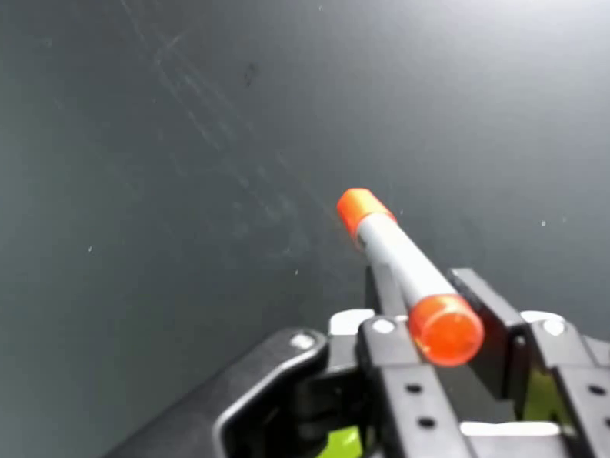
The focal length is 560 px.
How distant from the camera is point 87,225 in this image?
483 mm

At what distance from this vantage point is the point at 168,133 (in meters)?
0.477

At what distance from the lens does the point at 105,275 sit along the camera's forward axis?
468 mm

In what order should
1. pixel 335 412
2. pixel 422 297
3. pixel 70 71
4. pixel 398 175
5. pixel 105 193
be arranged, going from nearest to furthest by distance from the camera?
pixel 335 412 < pixel 422 297 < pixel 398 175 < pixel 105 193 < pixel 70 71

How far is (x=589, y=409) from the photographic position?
9.0 centimetres

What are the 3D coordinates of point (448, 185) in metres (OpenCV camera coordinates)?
(0.102, -0.031, 0.398)

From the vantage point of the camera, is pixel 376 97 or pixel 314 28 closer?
pixel 376 97

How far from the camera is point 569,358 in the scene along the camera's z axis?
11.1 cm

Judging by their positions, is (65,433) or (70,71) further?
(70,71)

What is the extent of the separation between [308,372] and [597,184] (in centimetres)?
32.7

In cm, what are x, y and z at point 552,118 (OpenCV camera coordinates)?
(17.2, -7.6, 38.7)

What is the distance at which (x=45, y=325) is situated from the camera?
18.72 inches

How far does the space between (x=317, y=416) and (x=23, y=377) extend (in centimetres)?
43.2

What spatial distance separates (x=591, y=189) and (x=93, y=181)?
0.390m

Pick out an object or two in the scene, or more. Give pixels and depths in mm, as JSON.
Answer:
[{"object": "marker", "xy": [407, 261], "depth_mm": 167}, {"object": "table", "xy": [177, 193], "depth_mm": 463}]

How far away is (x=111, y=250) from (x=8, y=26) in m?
0.258

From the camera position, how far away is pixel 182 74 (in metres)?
0.485

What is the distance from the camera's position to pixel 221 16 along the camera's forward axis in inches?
19.11
